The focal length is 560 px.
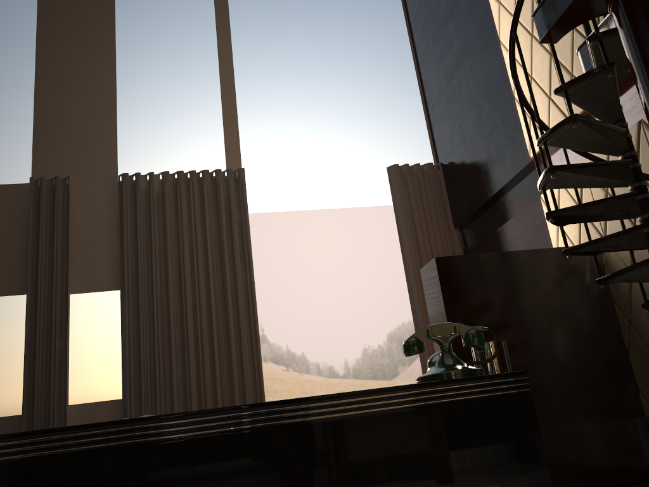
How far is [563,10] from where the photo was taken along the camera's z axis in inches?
99.1

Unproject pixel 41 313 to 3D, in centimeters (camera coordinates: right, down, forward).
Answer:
(-270, 67, 536)

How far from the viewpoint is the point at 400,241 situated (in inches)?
249

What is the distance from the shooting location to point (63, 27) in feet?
21.3

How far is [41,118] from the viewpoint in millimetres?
6098

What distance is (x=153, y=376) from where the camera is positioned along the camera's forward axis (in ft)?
17.7

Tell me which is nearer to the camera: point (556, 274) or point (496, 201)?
point (556, 274)

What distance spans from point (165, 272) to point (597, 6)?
14.7 feet

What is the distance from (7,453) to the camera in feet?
3.21

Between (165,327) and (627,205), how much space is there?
13.9 feet

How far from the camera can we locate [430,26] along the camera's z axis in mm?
6649

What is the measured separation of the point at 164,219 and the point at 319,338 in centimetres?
218

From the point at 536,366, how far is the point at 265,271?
3659 mm

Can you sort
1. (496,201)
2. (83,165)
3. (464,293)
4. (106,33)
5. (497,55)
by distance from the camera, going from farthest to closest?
1. (106,33)
2. (83,165)
3. (496,201)
4. (497,55)
5. (464,293)

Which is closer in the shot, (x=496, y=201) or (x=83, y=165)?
(x=496, y=201)

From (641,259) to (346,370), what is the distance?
11.8 feet

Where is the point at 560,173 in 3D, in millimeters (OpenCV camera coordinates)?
(1181, -350, 2812)

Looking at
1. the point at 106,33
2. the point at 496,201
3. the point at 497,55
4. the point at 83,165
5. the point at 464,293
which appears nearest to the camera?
the point at 464,293

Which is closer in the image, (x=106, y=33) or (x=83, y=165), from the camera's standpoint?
(x=83, y=165)

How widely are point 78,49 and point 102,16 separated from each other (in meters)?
0.53

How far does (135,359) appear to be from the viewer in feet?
17.8

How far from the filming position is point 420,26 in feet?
22.7

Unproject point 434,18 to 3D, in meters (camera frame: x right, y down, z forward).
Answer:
(1.27, -2.61, 6.51)
